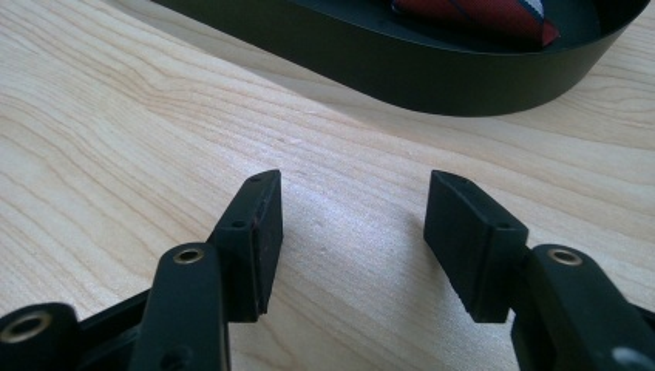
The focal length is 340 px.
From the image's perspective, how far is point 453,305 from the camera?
99mm

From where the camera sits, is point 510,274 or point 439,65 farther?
point 439,65

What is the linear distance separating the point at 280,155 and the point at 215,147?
0.03m

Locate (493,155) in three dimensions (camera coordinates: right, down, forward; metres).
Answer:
(0.062, -0.011, 0.125)

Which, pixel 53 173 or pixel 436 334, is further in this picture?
pixel 53 173

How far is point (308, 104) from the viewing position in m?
0.14

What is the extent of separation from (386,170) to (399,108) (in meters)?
0.03

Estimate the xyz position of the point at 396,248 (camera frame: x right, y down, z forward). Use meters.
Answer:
(0.022, 0.020, 0.108)

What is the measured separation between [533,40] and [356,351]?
14.0 centimetres

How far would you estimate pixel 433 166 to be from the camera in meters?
0.12

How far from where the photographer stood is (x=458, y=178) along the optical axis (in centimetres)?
8.8

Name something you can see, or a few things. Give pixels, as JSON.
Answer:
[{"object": "red cloth", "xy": [478, 14]}]

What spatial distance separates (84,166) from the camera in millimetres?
124

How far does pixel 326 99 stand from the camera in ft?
0.46

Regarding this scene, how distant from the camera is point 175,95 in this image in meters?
0.14

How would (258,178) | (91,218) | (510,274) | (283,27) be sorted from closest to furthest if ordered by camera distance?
1. (510,274)
2. (258,178)
3. (91,218)
4. (283,27)

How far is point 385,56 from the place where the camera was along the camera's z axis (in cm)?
12.0
